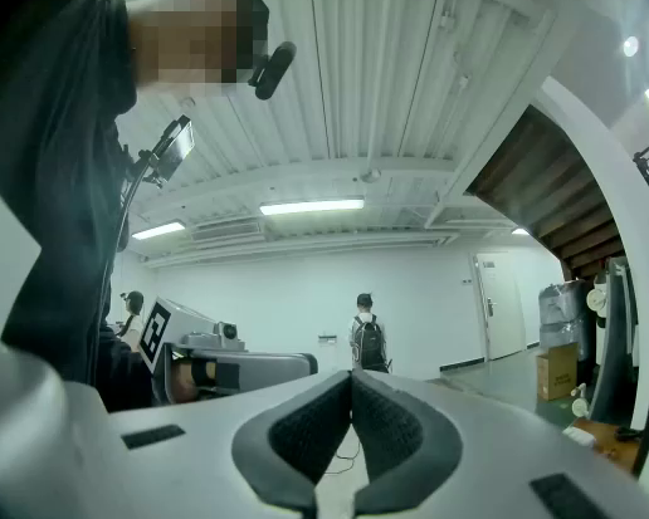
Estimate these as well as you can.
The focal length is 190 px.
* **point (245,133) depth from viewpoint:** 162.5 cm.
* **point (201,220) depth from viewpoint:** 280.3 cm.
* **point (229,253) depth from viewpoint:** 324.5 cm.
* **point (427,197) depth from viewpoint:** 246.2 cm.
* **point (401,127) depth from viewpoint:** 155.1 cm.
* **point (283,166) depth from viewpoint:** 202.1 cm.
